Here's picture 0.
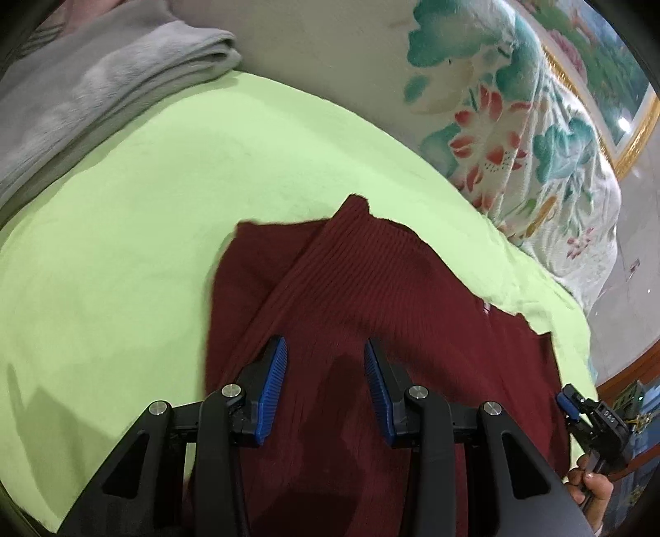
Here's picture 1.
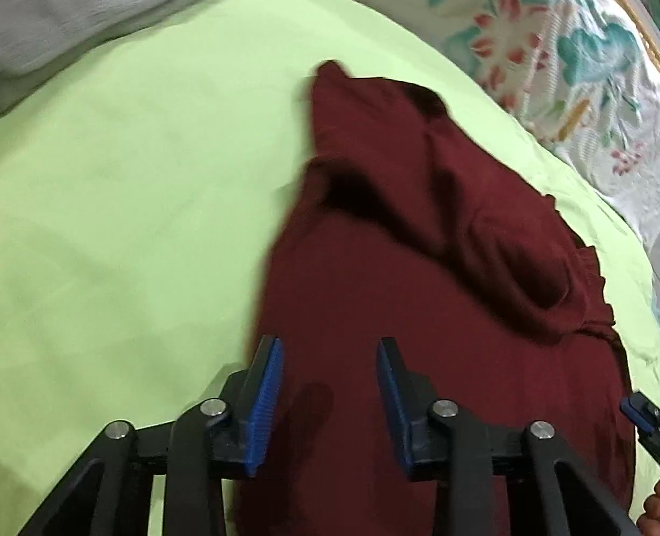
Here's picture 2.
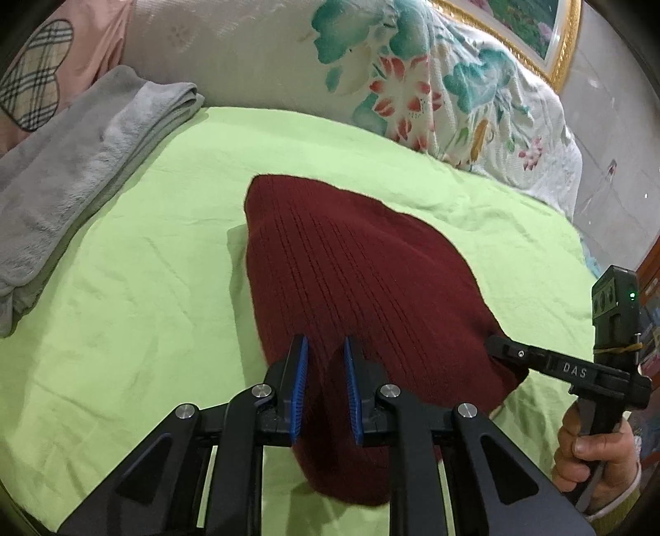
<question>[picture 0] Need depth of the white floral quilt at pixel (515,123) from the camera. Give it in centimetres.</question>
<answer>26.5 cm</answer>
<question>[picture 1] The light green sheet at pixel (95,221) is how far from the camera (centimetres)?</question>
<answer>13.9 cm</answer>
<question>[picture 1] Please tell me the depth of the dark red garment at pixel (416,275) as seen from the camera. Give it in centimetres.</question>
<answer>21.9 cm</answer>
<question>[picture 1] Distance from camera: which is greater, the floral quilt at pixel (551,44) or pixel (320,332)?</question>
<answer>the floral quilt at pixel (551,44)</answer>
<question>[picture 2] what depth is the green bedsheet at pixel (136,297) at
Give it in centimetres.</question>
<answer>17.1 cm</answer>
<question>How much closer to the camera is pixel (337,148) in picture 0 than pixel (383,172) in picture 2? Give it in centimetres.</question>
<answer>13.1 cm</answer>
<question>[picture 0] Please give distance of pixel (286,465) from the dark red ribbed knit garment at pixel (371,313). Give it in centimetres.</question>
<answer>10.3 cm</answer>
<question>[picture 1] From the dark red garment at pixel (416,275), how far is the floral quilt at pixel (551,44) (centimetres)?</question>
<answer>55.2 cm</answer>
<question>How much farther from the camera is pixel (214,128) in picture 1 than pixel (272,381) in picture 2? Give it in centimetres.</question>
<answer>12.4 cm</answer>
